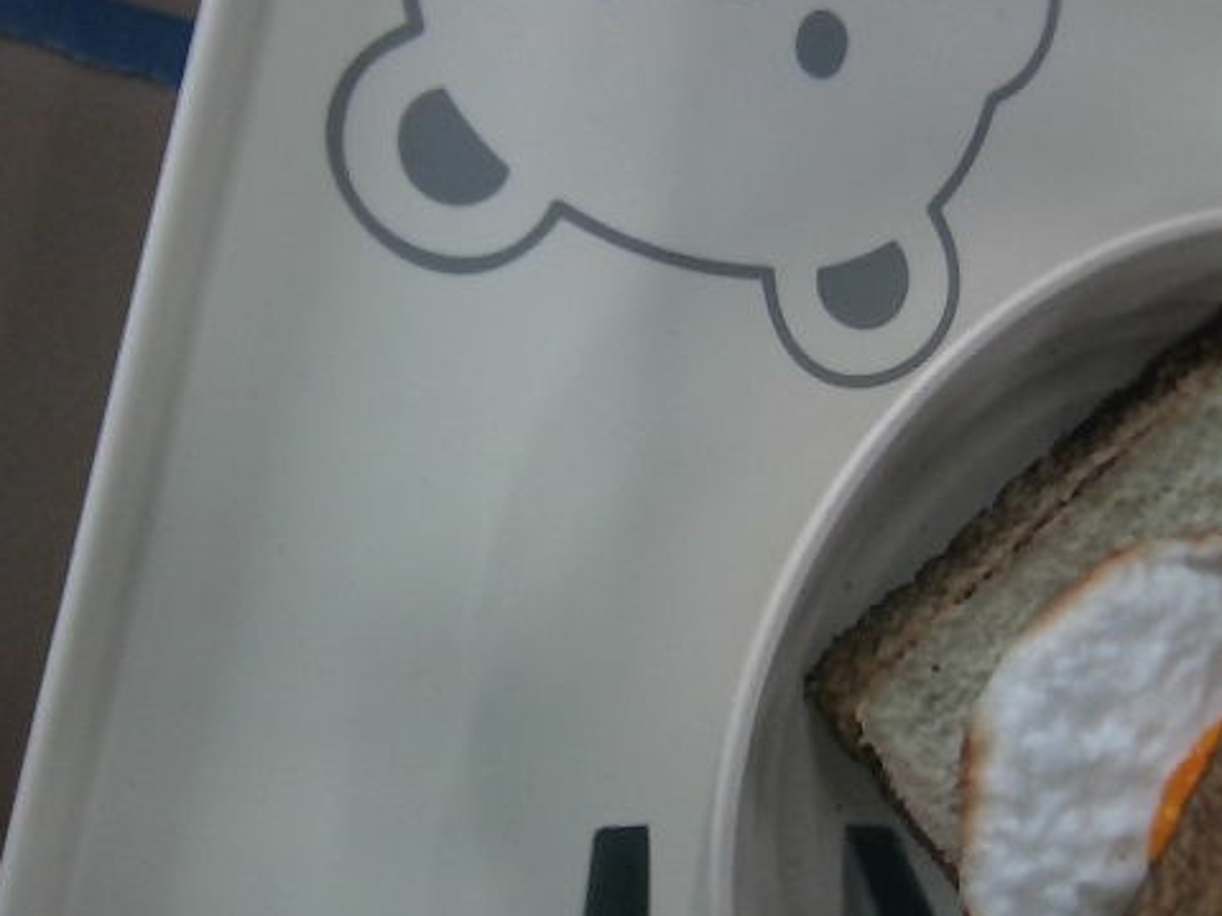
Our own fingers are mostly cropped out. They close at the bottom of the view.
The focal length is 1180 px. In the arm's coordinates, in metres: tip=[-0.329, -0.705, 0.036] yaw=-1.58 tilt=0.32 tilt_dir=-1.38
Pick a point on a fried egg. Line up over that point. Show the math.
Fried egg: pixel (1100, 708)
Going straight down, the gripper lands at: (660, 821)
Offset right in the picture: about 0.061 m
Offset up in the picture: about 0.020 m
Picture right, in the arm's axes = (cos(yaw), sin(yaw)) = (cos(-1.58), sin(-1.58)) = (-0.009, -1.000)
Picture up, in the arm's axes = (-sin(yaw), cos(yaw)) = (1.000, -0.009)
Move = offset right * picture right + offset up * picture up = 0.061 * (-0.009, -1.000) + 0.020 * (1.000, -0.009) = (0.019, -0.061) m
Target = tip + move = (-0.329, -0.705) + (0.019, -0.061) = (-0.310, -0.766) m
Length of the move = sqrt(0.019^2 + (-0.061)^2) = 0.064 m
Lined up before moving (within 0.02 m)? 0.064 >= 0.02, so no
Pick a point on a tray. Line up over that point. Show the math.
Tray: pixel (519, 343)
Going straight down, the gripper lands at: (660, 821)
Offset right in the picture: about -0.023 m
Offset up in the picture: about 0.078 m
Picture right, in the arm's axes = (cos(yaw), sin(yaw)) = (cos(-1.58), sin(-1.58)) = (-0.009, -1.000)
Picture up, in the arm's axes = (-sin(yaw), cos(yaw)) = (1.000, -0.009)
Move = offset right * picture right + offset up * picture up = -0.023 * (-0.009, -1.000) + 0.078 * (1.000, -0.009) = (0.078, 0.022) m
Target = tip + move = (-0.329, -0.705) + (0.078, 0.022) = (-0.251, -0.683) m
Length of the move = sqrt(0.078^2 + 0.022^2) = 0.081 m
Lined up before moving (within 0.02 m)? 0.081 >= 0.02, so no
